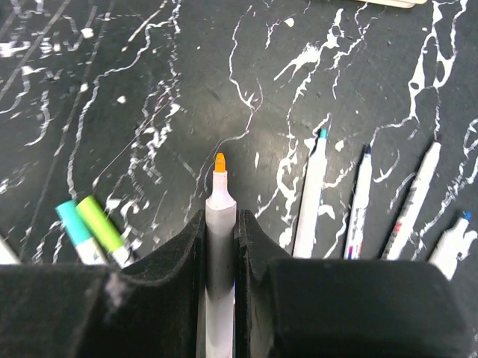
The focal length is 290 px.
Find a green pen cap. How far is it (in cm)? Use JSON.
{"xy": [88, 208], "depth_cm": 20.2}
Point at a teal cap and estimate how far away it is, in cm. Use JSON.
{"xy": [78, 233], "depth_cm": 20.4}
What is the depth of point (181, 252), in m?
0.088
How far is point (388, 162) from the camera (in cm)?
20.9
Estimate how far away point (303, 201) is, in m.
0.207
